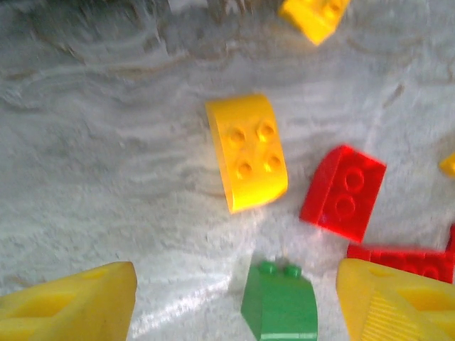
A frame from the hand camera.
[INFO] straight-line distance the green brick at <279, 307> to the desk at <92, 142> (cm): 13
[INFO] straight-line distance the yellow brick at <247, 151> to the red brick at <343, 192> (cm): 6
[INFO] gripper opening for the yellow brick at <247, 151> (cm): 3
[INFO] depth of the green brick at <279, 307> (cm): 14
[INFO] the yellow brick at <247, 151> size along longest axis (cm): 6
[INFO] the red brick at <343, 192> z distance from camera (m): 0.15
